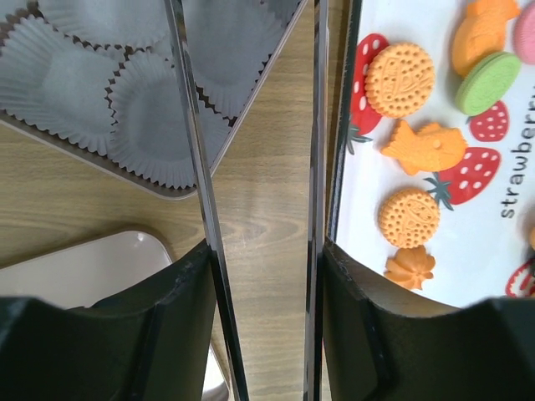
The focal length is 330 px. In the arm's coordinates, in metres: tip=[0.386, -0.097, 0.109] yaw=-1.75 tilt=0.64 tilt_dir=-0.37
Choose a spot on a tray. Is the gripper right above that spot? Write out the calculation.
Tray: at (480, 248)
Going straight down, the gripper lands at: (249, 193)
Error right in the picture ≈ 0.202 m
Error up in the picture ≈ -0.060 m
Picture right, in the arm's axes = (cos(yaw), sin(yaw)) = (cos(-1.75), sin(-1.75)) = (-0.178, -0.984)
Picture up, in the arm's axes = (-sin(yaw), cos(yaw)) = (0.984, -0.178)
Move = error right × picture right + error up × picture up = 0.202 × (-0.178, -0.984) + (-0.060) × (0.984, -0.178) = (-0.095, -0.188) m
Target = tip + move = (0.386, -0.097) + (-0.095, -0.188) = (0.291, -0.285) m
Distance to move = √((-0.095)² + (-0.188)²) = 0.211 m
Lined up (within 0.02 m)? 0.211 ≥ 0.02, so no
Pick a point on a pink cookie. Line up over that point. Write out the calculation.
Pink cookie: at (519, 43)
Going straight down, the gripper lands at: (249, 193)
Error right in the picture ≈ 0.196 m
Error up in the picture ≈ 0.104 m
Picture right, in the arm's axes = (cos(yaw), sin(yaw)) = (cos(-1.75), sin(-1.75)) = (-0.178, -0.984)
Picture up, in the arm's axes = (-sin(yaw), cos(yaw)) = (0.984, -0.178)
Move = error right × picture right + error up × picture up = 0.196 × (-0.178, -0.984) + 0.104 × (0.984, -0.178) = (0.067, -0.211) m
Target = tip + move = (0.386, -0.097) + (0.067, -0.211) = (0.453, -0.308) m
Distance to move = √(0.067² + (-0.211)²) = 0.221 m
Lined up before moving (within 0.02 m)? 0.221 ≥ 0.02, so no
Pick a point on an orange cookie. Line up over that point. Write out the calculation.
Orange cookie: at (399, 78)
Going straight down, the gripper lands at: (249, 193)
Error right in the picture ≈ 0.103 m
Error up in the picture ≈ 0.079 m
Picture right, in the arm's axes = (cos(yaw), sin(yaw)) = (cos(-1.75), sin(-1.75)) = (-0.178, -0.984)
Picture up, in the arm's axes = (-sin(yaw), cos(yaw)) = (0.984, -0.178)
Move = error right × picture right + error up × picture up = 0.103 × (-0.178, -0.984) + 0.079 × (0.984, -0.178) = (0.059, -0.115) m
Target = tip + move = (0.386, -0.097) + (0.059, -0.115) = (0.445, -0.212) m
Distance to move = √(0.059² + (-0.115)²) = 0.129 m
Lined up before moving (within 0.02 m)? 0.129 ≥ 0.02, so no
